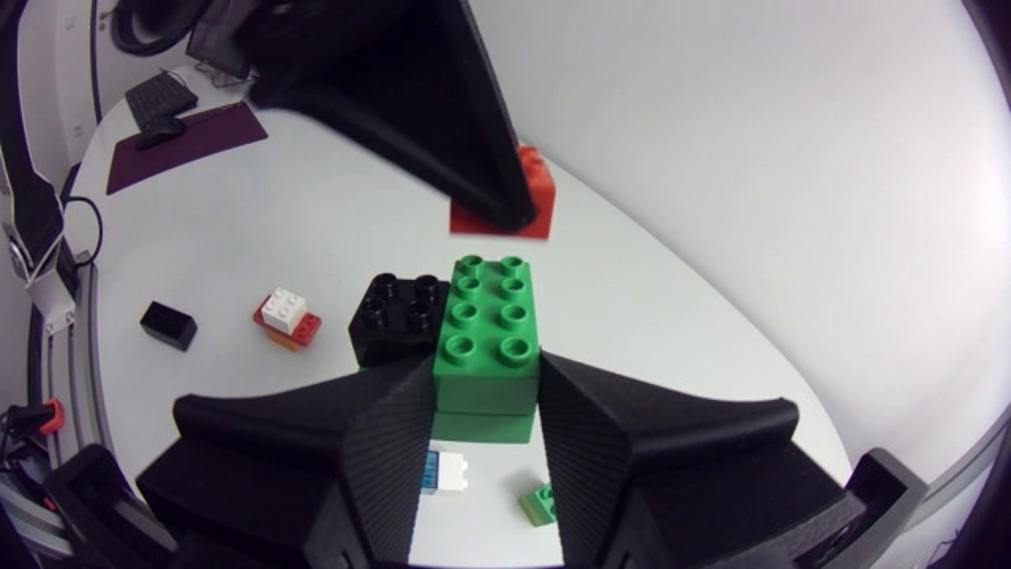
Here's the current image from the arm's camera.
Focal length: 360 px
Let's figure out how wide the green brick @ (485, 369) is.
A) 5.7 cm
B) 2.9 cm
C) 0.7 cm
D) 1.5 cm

B) 2.9 cm

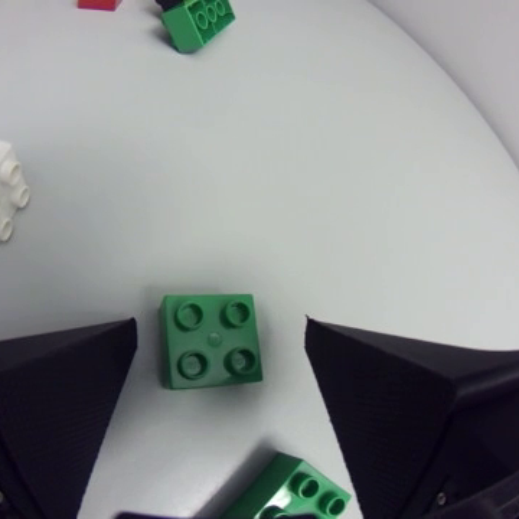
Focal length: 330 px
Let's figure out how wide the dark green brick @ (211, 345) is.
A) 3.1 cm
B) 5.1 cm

A) 3.1 cm

